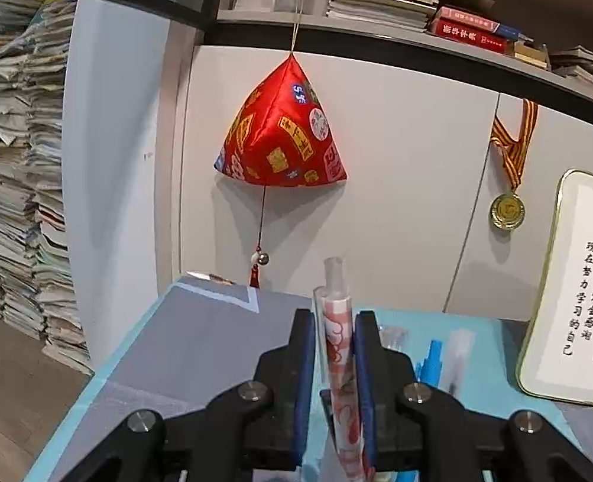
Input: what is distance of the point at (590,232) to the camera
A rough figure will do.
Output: About 28 centimeters.
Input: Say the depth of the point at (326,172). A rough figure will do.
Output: It's about 54 centimeters away.
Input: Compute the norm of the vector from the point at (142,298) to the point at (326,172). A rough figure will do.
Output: roughly 43 centimeters
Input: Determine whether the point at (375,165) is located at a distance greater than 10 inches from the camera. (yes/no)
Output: yes
